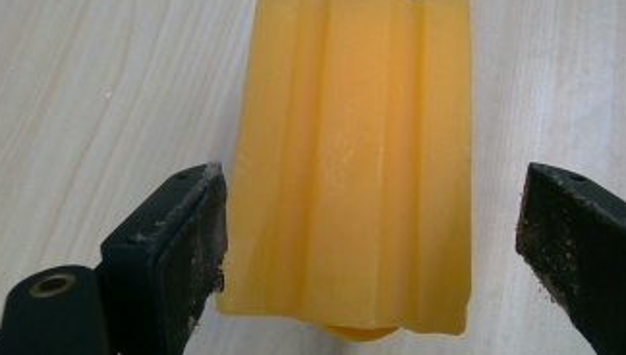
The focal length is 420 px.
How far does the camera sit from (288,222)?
122 millimetres

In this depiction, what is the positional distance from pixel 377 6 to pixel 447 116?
0.043 metres

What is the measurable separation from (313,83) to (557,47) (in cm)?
15.6

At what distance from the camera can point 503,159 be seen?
0.202m

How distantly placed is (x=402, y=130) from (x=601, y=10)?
0.566 ft

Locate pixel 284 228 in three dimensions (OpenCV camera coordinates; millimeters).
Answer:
(-8, 15, 122)

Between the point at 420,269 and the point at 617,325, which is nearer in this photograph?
the point at 617,325

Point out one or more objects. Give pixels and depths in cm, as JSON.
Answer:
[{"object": "block", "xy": [352, 157], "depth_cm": 12.3}]

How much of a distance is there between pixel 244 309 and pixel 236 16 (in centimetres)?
17.8

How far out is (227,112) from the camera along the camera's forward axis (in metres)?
0.225

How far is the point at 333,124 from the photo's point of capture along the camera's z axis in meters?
0.126

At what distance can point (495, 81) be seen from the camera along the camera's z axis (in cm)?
21.1

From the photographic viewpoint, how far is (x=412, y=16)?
0.133 m

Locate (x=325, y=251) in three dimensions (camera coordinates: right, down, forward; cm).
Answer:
(0.4, 2.1, 11.8)

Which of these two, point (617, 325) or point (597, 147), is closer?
point (617, 325)

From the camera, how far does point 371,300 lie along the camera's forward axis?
0.114 meters

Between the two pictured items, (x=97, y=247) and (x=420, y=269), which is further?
(x=97, y=247)

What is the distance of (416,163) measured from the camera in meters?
0.122
